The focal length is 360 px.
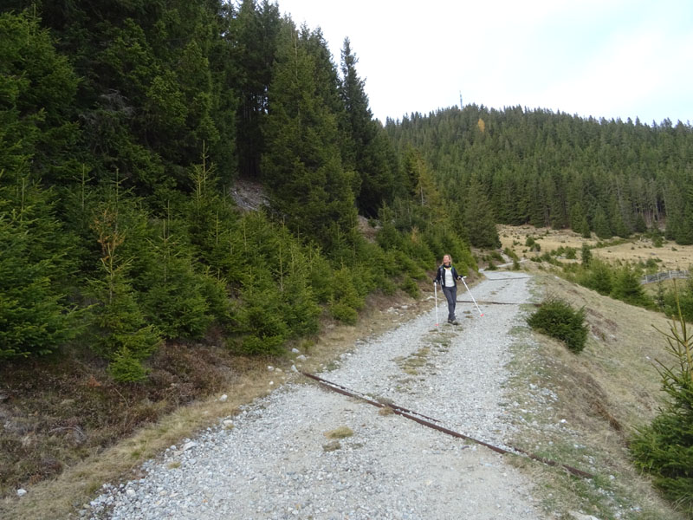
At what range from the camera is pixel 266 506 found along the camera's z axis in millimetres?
3887

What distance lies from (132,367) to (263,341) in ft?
10.7

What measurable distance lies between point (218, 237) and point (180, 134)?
17.9ft

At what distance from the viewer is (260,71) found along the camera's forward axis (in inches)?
1142

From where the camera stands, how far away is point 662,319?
2461 cm

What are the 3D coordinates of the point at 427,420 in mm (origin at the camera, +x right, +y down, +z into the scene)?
(1349, 2676, 5914)

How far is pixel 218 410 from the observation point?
6297 millimetres

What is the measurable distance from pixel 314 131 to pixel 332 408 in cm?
1533

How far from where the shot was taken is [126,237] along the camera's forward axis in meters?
7.54

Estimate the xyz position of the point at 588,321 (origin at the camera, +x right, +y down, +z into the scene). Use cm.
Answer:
(1039, 266, 1523)

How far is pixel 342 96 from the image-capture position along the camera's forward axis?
3456cm

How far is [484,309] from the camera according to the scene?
17312 mm

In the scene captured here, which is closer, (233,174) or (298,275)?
(298,275)

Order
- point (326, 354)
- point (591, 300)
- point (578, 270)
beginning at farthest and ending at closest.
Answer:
point (578, 270) > point (591, 300) > point (326, 354)

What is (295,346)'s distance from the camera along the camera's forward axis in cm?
1025

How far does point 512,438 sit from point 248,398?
4719mm

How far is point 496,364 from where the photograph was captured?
29.5 feet

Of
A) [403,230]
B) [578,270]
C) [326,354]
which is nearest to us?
[326,354]

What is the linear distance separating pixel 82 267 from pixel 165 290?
69.8 inches

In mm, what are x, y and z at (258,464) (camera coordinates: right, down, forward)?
(-1182, 2742, 4773)

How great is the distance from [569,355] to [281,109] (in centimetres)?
1689

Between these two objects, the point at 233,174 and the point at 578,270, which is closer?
the point at 233,174

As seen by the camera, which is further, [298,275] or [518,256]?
[518,256]
